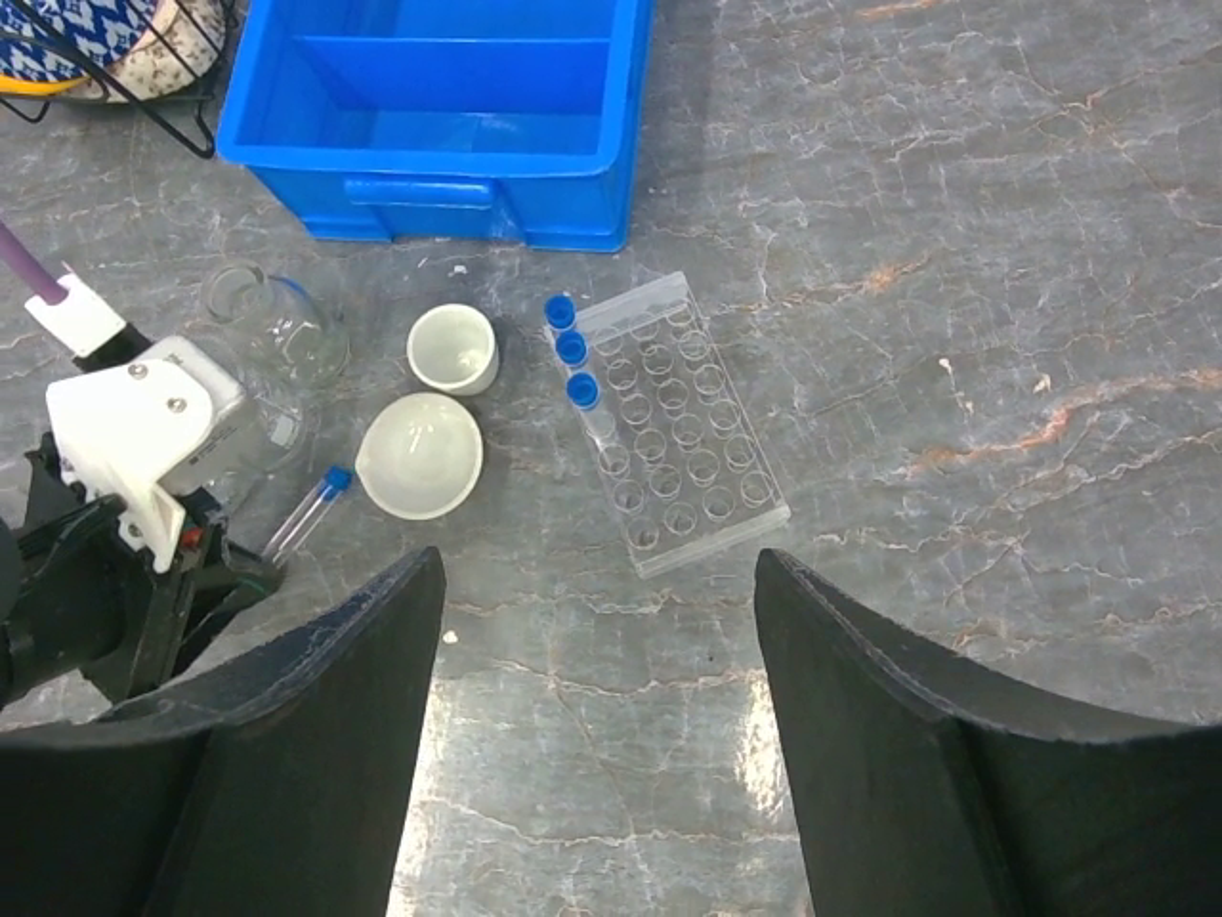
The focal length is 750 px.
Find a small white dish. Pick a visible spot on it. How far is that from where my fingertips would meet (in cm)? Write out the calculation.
Where the fingertips would meet: at (597, 564), depth ≈ 14.9 cm
Small white dish: at (422, 449), depth ≈ 38.6 cm
Ahead = object depth - fingertip depth = 38.6 - 14.9 = 23.7 cm
Right of the fingertips ≈ -9.3 cm
Down from the fingertips ≈ -2.6 cm
Distance = √(ahead² + right² + down²) = √(23.7² + (-9.3)² + (-2.6)²) = 25.6 cm
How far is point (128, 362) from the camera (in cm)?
25.2
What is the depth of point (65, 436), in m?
0.246
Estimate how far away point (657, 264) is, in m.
0.411
